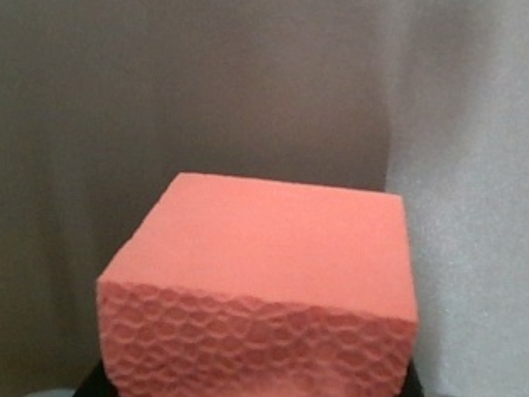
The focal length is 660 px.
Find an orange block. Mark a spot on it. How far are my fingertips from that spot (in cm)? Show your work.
Where the fingertips would meet: pixel (263, 381), depth: about 16.4 cm
Orange block: pixel (256, 304), depth: about 11.6 cm
Forward = object depth - fingertip depth = 11.6 - 16.4 = -4.8 cm
Right of the fingertips: about 0.2 cm
Down from the fingertips: about -3.2 cm
Distance = sqrt(forward^2 + right^2 + down^2) = sqrt((-4.8)^2 + 0.2^2 + (-3.2)^2) = 5.8 cm
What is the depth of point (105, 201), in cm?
19.7
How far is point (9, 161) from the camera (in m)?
0.196
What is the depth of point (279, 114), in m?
0.185
